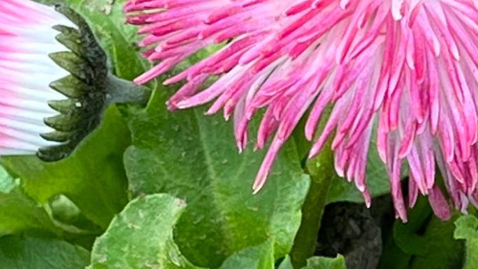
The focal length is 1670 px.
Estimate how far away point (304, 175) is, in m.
0.164
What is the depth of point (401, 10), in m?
0.139
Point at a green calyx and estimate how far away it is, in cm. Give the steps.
Location: (83, 88)
Edges: (67, 155), (86, 21)
Span in pixels = sqrt((86 - 67)^2 + (155 - 21)^2) = 135 px
Physical span: about 1.3 cm
Depth = focal length * physical span / span in pixels = 1670 * 1.3 / 135 = 16.1 cm
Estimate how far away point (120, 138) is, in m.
0.179
